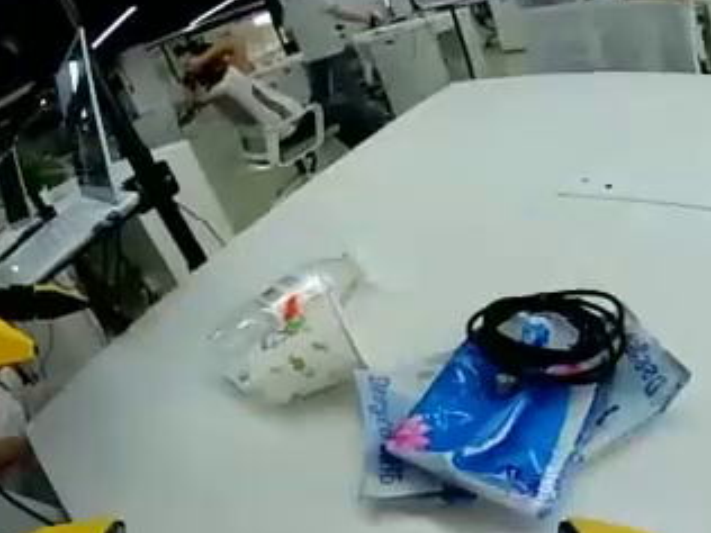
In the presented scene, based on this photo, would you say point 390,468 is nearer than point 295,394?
Yes

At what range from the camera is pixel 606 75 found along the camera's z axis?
0.876 meters

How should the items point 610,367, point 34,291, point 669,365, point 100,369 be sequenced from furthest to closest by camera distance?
point 100,369 > point 34,291 > point 610,367 > point 669,365

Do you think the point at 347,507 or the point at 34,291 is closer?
the point at 347,507

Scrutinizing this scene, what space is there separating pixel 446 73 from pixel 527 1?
1.294 m

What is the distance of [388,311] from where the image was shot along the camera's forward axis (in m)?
0.431

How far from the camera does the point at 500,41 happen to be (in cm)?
508.5

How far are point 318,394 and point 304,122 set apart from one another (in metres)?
2.469

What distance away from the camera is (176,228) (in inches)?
30.45

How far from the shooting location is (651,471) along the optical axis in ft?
0.707

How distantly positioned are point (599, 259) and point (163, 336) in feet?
1.603

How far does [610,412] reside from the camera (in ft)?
0.814

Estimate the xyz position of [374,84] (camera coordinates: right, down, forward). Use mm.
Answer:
(172, -1536, 3795)

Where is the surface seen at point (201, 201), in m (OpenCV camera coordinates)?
(-0.715, -0.316, 2.136)

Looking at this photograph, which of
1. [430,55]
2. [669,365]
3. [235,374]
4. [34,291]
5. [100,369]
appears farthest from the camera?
[430,55]

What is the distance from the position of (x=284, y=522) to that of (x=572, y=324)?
0.231 m

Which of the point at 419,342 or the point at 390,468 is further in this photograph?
the point at 419,342

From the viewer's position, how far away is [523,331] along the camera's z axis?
0.296 metres

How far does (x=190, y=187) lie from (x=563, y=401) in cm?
207.4

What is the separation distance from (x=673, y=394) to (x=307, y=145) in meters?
2.575

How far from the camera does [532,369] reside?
0.889ft

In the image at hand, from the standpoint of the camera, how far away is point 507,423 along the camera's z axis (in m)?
0.248

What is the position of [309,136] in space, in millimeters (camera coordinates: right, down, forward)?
(-257, -756, 2663)
